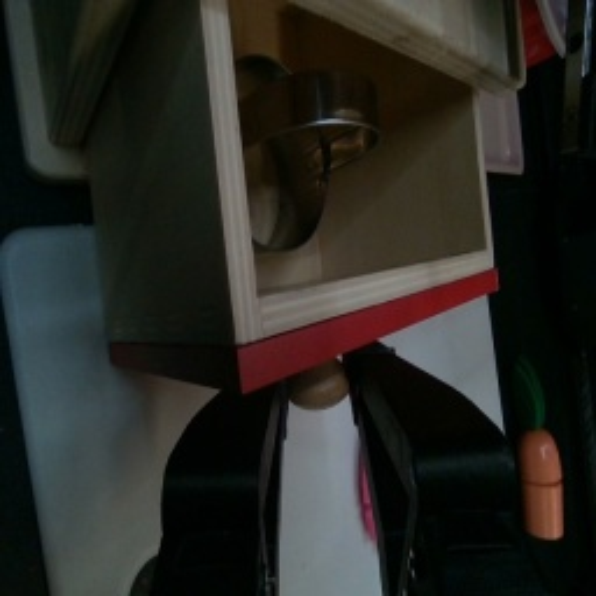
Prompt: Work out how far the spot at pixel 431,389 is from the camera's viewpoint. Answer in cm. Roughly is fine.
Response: 10 cm.

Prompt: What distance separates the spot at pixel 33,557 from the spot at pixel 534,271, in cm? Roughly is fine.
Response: 46 cm.

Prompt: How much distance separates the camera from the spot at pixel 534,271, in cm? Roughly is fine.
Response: 40 cm.

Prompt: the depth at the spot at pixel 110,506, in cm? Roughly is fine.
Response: 15 cm.

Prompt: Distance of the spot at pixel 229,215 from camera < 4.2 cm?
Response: Nope.

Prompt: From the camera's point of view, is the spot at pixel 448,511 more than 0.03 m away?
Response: Yep.

